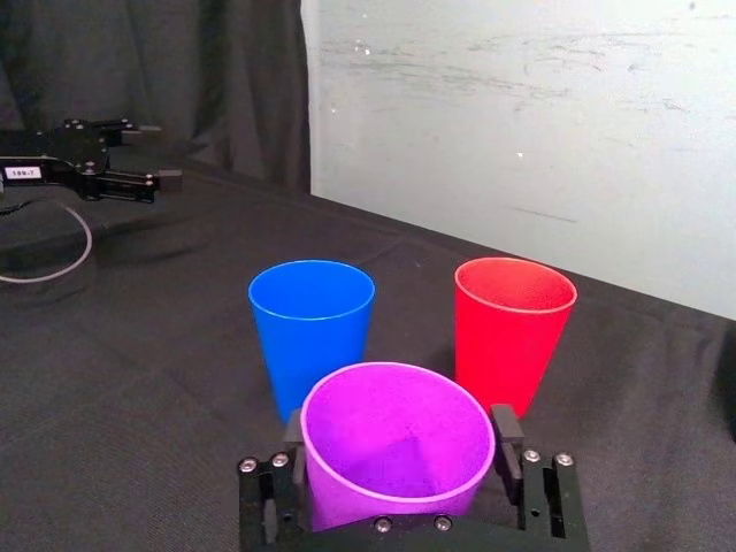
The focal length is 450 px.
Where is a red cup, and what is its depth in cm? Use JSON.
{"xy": [504, 357], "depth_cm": 23.3}
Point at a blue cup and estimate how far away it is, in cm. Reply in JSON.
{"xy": [313, 305], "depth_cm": 26.8}
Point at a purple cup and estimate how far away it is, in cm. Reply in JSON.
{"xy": [399, 442], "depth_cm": 18.5}
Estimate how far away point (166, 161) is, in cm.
77.3
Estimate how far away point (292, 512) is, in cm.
13.8
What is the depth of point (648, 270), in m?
0.665
